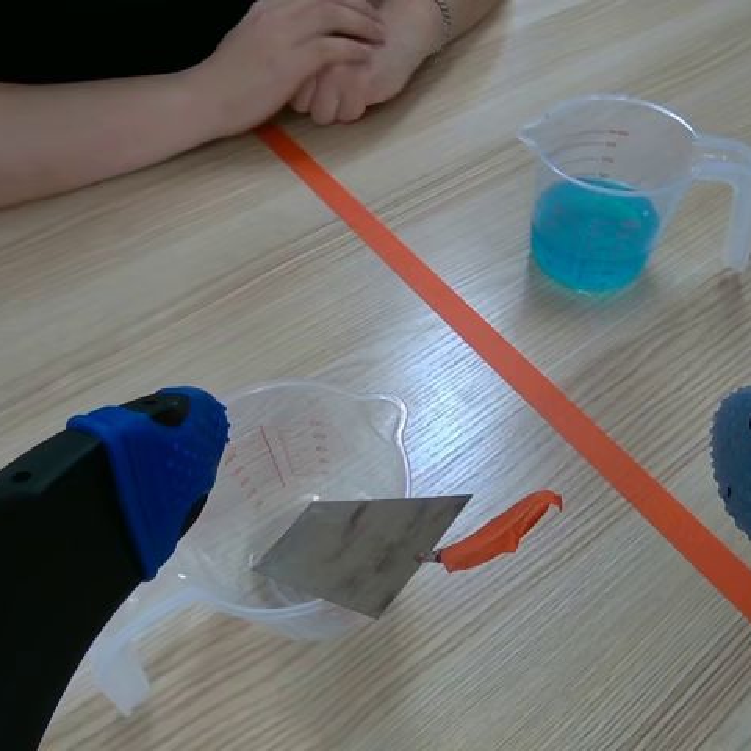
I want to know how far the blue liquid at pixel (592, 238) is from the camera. 34.8 centimetres
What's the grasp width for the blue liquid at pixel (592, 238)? 7.1 centimetres
